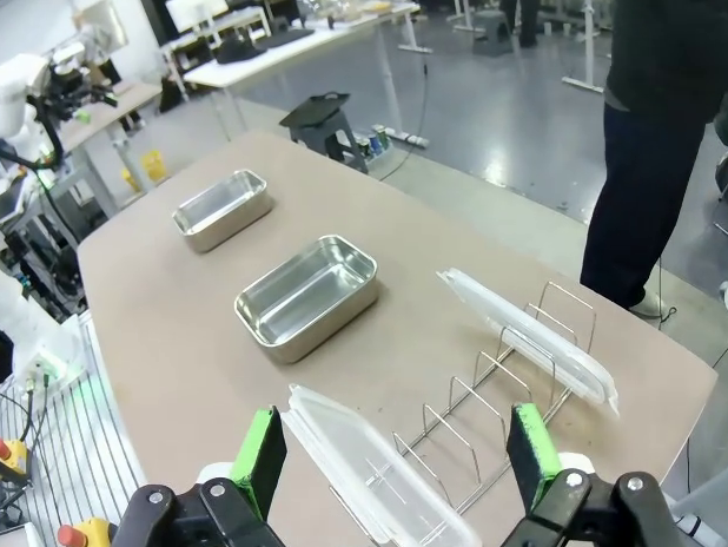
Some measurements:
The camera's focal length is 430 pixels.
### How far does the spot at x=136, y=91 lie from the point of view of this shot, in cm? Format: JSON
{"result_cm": 210.3}

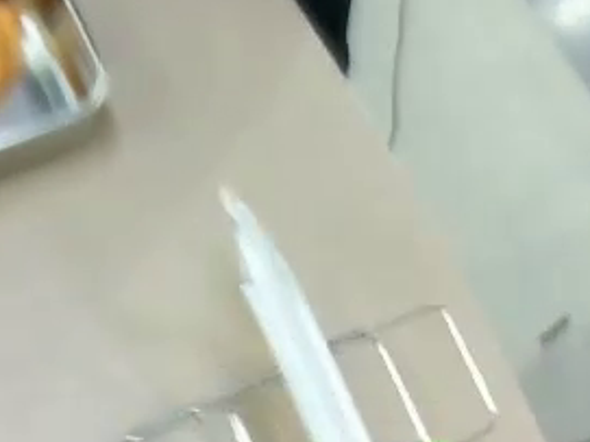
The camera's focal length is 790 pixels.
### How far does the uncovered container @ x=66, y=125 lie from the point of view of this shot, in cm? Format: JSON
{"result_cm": 42.6}

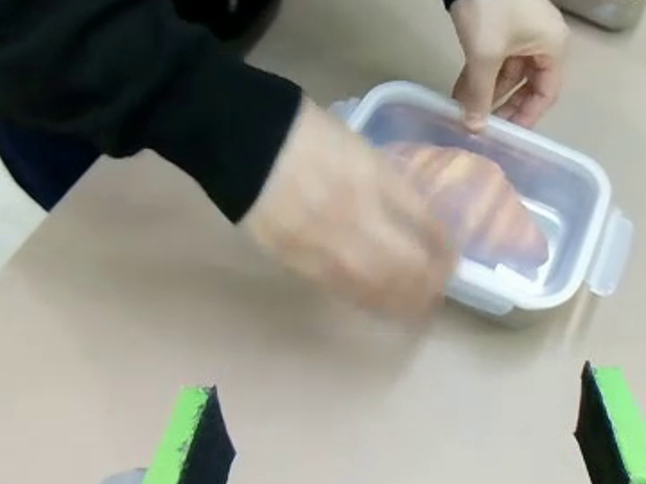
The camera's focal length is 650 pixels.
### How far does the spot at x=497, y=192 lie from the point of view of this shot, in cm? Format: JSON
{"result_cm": 44.6}

